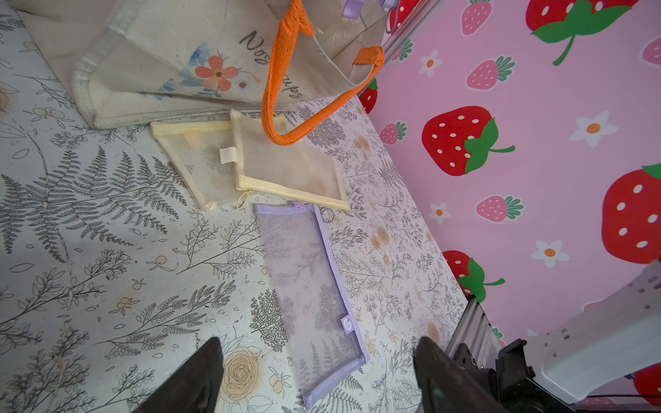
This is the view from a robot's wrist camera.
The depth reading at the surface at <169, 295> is 8.5 inches.
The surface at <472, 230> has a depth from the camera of 24.6 inches.
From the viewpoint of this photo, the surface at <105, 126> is 9.3 inches away.
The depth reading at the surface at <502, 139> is 22.2 inches.
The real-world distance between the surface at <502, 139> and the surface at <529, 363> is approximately 18.2 inches.
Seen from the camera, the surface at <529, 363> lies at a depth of 13.1 inches.
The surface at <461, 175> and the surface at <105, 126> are 28.3 inches apart.
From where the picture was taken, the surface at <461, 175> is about 24.8 inches away.
